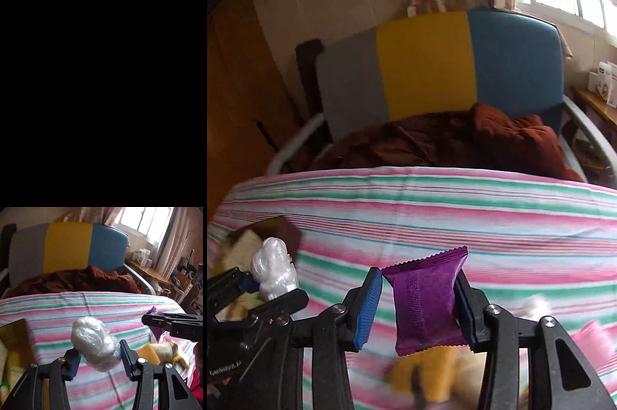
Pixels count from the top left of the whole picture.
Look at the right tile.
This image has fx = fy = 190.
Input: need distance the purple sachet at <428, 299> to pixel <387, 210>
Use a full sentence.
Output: The real-world distance between the purple sachet at <428, 299> and pixel <387, 210> is approximately 249 millimeters.
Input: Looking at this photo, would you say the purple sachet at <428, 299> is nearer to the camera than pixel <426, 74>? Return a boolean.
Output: true
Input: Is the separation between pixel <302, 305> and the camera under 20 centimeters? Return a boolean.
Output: true
